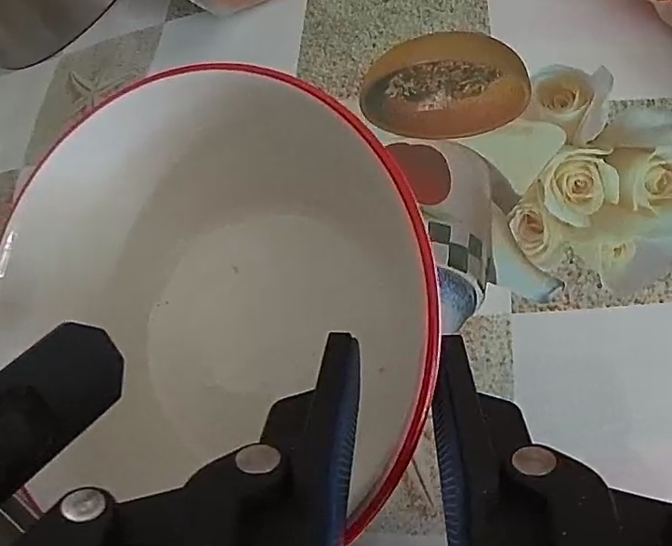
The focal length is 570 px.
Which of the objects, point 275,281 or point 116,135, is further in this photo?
point 275,281

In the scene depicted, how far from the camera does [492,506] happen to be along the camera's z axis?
2.95 inches

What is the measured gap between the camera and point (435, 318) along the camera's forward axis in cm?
9.4

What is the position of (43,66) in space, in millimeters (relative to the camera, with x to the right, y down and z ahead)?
(-145, -95, 239)

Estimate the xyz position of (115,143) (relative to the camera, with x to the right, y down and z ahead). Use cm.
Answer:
(-5.7, -3.1, 13.5)

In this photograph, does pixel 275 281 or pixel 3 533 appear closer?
pixel 3 533

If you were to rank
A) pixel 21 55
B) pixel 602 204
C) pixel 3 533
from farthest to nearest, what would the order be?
pixel 21 55 > pixel 602 204 > pixel 3 533

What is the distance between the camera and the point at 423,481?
0.146 metres

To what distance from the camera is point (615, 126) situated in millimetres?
147

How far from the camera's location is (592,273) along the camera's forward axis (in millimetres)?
142

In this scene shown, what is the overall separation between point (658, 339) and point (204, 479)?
0.384 ft

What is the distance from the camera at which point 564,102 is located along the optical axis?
0.154 meters

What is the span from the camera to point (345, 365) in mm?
105

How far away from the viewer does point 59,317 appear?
0.143m

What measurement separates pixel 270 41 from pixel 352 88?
41mm

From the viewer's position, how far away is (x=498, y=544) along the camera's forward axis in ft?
0.227

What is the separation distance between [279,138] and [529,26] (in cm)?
9.3

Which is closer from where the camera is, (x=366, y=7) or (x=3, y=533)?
(x=3, y=533)

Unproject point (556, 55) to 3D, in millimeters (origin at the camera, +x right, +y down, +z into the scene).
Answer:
(68, -66, 157)

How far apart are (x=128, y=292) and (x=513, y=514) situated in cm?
12.8

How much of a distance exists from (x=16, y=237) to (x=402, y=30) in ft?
0.445

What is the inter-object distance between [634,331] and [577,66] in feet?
0.267

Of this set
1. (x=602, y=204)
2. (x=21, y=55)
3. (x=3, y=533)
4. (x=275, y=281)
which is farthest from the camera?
(x=21, y=55)
